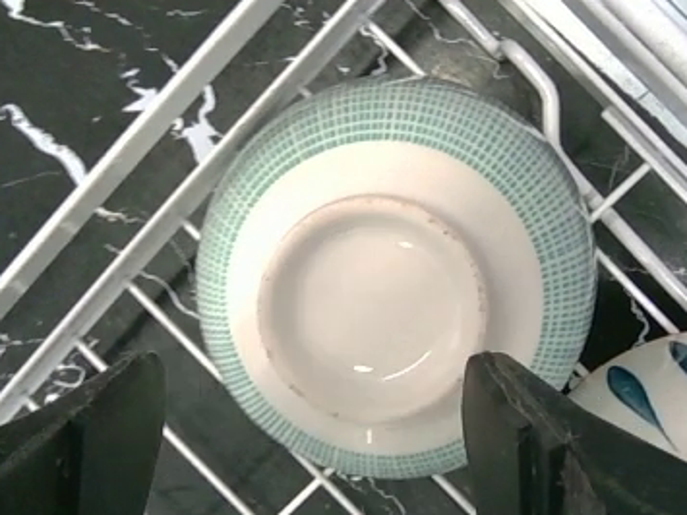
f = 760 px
[INFO] camera range to the point at (304, 397): 17 cm.
[INFO] distance from the point at (600, 51) to the point at (57, 498): 21 cm.
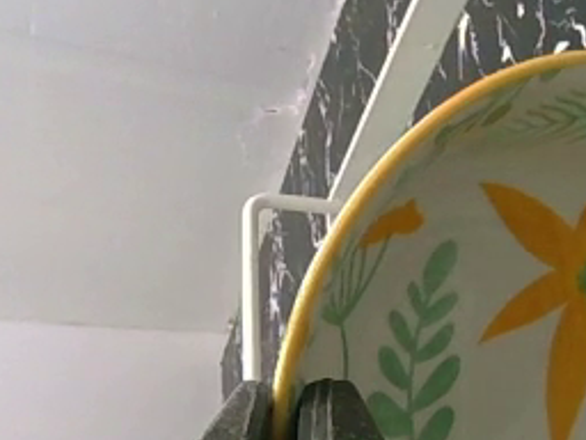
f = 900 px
[INFO] camera range to the point at (573, 60): 15 cm.
[INFO] distance from the point at (223, 422) to the point at (573, 60): 8 cm.
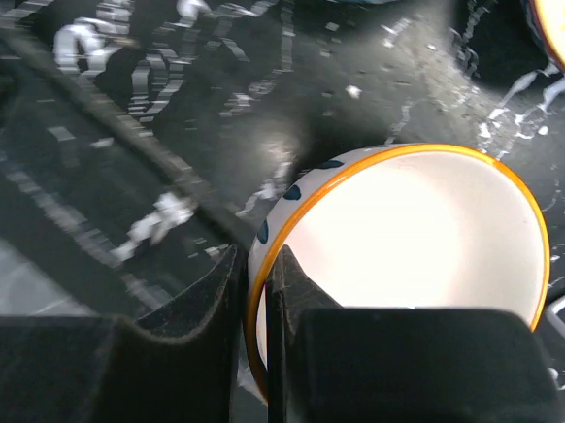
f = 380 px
[INFO] camera range to the point at (28, 90): 23 cm.
[INFO] distance from the point at (166, 206) to the point at (258, 55): 11 cm.
